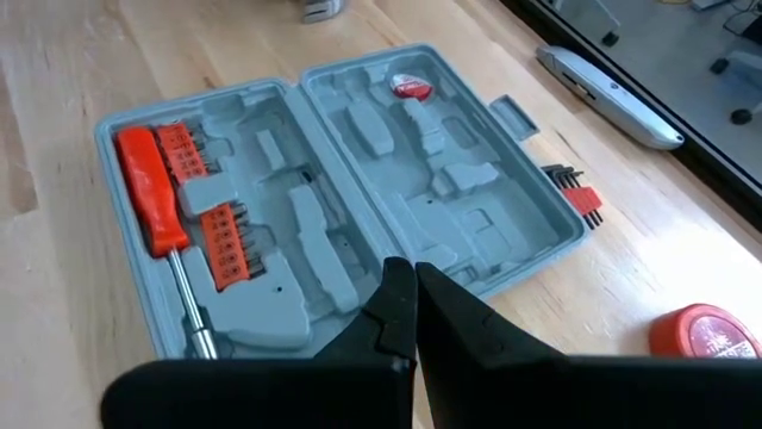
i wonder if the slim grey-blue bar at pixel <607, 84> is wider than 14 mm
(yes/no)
Yes.

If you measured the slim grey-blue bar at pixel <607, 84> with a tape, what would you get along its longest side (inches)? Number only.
6

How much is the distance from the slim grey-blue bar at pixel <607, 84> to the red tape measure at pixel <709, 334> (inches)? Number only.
9

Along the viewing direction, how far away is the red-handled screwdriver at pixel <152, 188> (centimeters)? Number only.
22

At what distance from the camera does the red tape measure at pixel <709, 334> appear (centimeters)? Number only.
23

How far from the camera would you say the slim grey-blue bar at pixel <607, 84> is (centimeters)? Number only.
35

